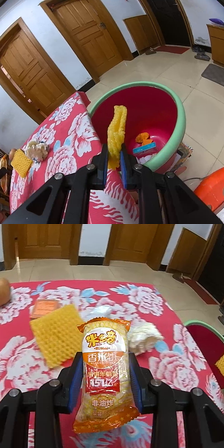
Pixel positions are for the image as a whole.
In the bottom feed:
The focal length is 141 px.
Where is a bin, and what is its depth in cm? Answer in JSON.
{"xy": [204, 338], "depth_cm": 40.1}
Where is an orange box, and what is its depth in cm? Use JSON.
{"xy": [45, 308], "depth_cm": 21.9}
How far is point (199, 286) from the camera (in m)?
2.282
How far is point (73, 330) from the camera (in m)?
0.208
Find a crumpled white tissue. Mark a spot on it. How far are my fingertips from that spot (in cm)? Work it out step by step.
Where the fingertips would meet: at (107, 357), depth ~ 13.1 cm
Crumpled white tissue: at (143, 337), depth ~ 20.0 cm
Ahead = object depth - fingertip depth = 20.0 - 13.1 = 6.9 cm
Right of the fingertips ~ 5.3 cm
Down from the fingertips ~ -1.0 cm
Total distance = sqrt(ahead**2 + right**2 + down**2) = sqrt(6.9**2 + 5.3**2 + (-1.0)**2) = 8.8 cm
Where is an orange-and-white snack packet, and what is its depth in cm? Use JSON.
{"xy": [105, 368], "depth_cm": 10.1}
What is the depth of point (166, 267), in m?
2.203
